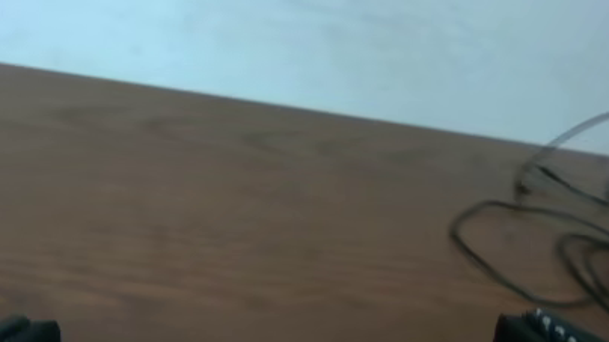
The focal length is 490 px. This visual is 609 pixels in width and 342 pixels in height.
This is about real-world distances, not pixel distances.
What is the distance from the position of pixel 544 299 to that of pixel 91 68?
559 mm

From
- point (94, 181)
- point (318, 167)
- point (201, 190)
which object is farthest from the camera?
point (318, 167)

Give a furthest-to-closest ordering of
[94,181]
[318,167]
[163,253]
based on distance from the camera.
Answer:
1. [318,167]
2. [94,181]
3. [163,253]

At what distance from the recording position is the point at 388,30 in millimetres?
657

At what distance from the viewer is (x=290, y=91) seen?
0.67 m

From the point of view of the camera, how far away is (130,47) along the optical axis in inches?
22.72

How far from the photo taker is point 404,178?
61.8cm

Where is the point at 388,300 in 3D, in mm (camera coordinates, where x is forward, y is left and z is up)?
(421, -71, -111)

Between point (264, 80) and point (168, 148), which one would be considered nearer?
point (168, 148)

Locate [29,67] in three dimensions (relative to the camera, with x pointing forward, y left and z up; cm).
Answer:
(56.8, 32.9, 12.4)

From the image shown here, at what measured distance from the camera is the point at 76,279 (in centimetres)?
34.4

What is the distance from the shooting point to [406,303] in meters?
0.42

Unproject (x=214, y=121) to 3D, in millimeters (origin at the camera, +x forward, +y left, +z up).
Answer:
(600, 111, 61)

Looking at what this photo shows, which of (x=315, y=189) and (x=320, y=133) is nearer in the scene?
(x=315, y=189)

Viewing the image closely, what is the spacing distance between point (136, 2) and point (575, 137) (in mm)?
737

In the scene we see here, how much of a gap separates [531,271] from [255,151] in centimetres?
32.5

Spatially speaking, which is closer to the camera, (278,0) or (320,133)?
(278,0)

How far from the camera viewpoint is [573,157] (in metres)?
0.86

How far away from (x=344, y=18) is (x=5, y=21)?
15.69 inches

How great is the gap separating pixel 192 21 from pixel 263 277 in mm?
338

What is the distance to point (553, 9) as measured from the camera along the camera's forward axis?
2.335ft

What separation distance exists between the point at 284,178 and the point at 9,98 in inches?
12.17

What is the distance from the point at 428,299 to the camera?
1.432 ft
